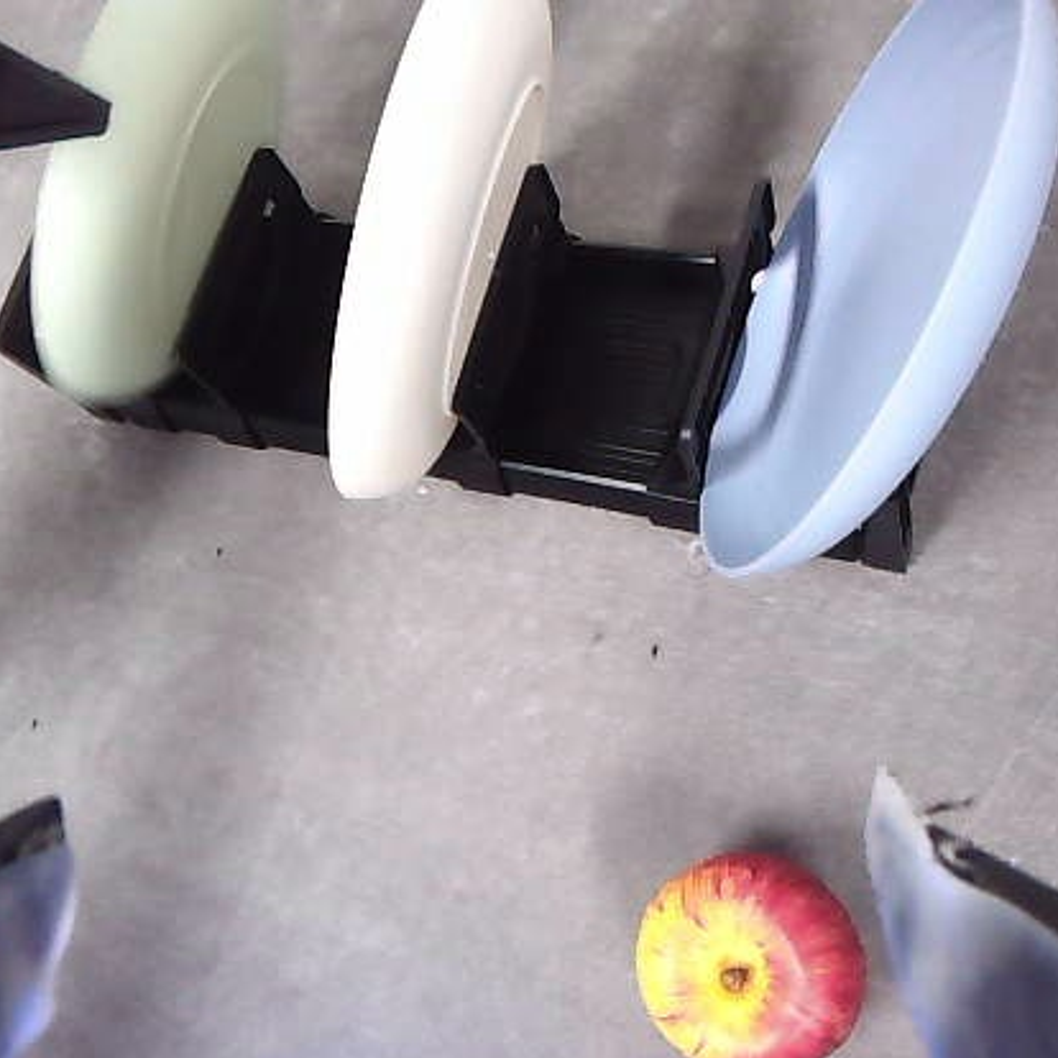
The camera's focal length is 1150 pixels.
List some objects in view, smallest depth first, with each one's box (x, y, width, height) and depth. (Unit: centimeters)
- white plate: [330, 0, 222, 498]; 33.2 cm
- white plate: [31, 0, 250, 404]; 41.6 cm

